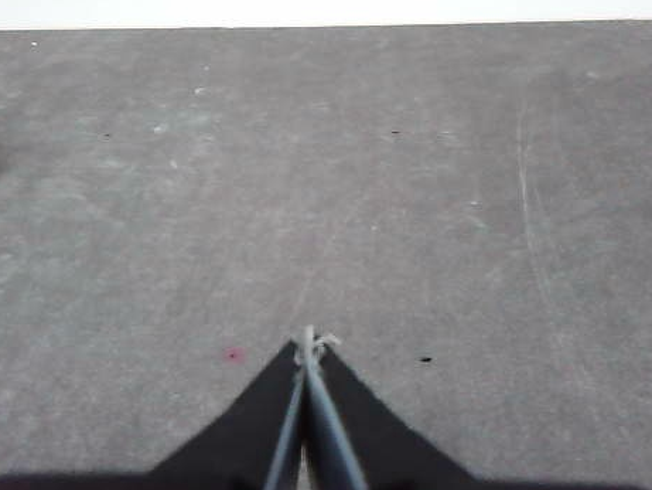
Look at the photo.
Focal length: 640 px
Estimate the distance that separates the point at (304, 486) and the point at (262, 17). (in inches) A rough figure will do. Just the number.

23

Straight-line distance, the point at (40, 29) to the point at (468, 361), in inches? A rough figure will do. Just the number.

26

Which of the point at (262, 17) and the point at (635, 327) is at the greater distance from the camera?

point at (262, 17)

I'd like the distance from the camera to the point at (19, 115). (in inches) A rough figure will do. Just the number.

20

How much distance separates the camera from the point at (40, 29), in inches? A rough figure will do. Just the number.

28

